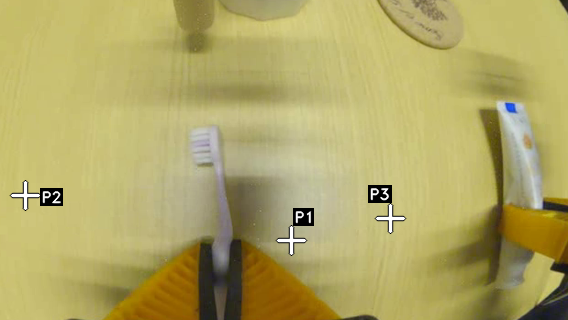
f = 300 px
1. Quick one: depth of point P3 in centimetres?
17.8
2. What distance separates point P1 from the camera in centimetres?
16.4
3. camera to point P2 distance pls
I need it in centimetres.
13.0
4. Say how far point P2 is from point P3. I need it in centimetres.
23.3
